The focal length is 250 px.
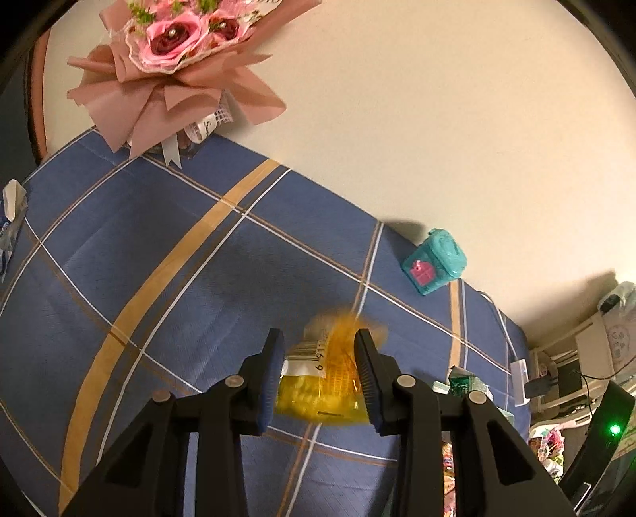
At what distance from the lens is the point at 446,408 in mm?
63

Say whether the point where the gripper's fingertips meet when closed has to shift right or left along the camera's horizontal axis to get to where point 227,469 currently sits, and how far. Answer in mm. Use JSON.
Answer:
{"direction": "left", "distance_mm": 21}

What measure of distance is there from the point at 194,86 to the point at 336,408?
0.321m

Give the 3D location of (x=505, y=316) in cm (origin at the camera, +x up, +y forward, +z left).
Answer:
(-11.7, 50.6, -50.8)

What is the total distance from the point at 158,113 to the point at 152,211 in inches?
5.16

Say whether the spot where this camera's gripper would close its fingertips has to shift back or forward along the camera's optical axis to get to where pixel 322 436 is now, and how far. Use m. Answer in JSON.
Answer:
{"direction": "forward", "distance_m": 0.091}

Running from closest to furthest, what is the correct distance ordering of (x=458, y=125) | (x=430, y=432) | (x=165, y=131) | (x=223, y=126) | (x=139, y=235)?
1. (x=430, y=432)
2. (x=165, y=131)
3. (x=139, y=235)
4. (x=458, y=125)
5. (x=223, y=126)

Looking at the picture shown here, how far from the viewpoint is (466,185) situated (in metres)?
0.341

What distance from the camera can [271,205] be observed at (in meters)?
0.355

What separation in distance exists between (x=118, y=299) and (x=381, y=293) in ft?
1.146

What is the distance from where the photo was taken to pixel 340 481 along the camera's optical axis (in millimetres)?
197

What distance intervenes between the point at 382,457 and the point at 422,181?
0.418m

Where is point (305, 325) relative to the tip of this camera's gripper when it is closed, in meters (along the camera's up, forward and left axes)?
(-0.027, 0.151, 0.013)

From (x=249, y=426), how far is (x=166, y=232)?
0.912 feet

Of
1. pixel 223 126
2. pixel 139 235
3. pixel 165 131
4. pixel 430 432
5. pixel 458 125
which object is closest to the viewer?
pixel 430 432

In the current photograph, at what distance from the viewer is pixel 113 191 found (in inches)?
9.79

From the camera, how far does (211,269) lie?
0.876 feet

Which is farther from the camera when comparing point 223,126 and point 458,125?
point 223,126

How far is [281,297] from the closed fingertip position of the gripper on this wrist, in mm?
163

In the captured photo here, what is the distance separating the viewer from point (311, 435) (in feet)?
0.717

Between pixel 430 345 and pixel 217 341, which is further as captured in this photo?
pixel 430 345

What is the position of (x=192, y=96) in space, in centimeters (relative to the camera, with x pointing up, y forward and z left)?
(19.6, 19.2, 13.7)

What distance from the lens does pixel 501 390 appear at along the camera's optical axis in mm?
370

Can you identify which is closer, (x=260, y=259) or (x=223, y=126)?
(x=260, y=259)

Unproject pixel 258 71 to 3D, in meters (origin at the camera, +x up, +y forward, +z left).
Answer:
(0.335, 0.294, 0.096)

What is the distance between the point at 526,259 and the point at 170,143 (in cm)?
69.2

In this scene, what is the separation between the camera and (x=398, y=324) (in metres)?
0.340
